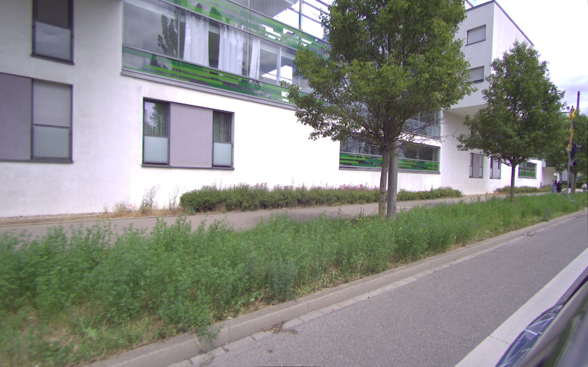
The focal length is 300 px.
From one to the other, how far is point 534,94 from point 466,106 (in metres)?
10.8

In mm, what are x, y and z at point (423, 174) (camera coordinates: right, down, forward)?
(9969, -368, 22770)

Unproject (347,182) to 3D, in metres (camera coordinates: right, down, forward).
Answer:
(3.30, 0.13, 17.37)

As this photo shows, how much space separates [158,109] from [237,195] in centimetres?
419

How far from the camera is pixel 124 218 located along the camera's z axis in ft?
28.7

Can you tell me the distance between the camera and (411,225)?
589cm

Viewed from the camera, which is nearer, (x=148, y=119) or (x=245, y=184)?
(x=148, y=119)

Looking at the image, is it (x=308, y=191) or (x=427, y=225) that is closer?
(x=427, y=225)

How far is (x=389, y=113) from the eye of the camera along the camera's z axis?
7.63m

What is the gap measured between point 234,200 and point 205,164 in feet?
6.87

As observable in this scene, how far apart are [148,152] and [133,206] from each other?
1885 mm

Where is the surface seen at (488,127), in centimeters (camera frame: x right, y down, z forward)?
(922, -233, 1415)

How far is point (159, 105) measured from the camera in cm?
1121

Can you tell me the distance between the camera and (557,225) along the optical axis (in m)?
10.9

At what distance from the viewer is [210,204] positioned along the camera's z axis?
10.6 metres

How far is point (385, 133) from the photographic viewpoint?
302 inches

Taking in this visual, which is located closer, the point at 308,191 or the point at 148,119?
the point at 148,119

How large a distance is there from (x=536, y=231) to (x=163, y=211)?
11.8 m

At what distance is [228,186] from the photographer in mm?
12531

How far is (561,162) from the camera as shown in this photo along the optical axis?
26.2 m

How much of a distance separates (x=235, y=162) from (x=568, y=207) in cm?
1567

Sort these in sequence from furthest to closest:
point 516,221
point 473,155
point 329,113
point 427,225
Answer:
1. point 473,155
2. point 516,221
3. point 329,113
4. point 427,225

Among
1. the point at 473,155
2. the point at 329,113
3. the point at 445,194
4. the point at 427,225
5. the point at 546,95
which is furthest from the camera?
the point at 473,155
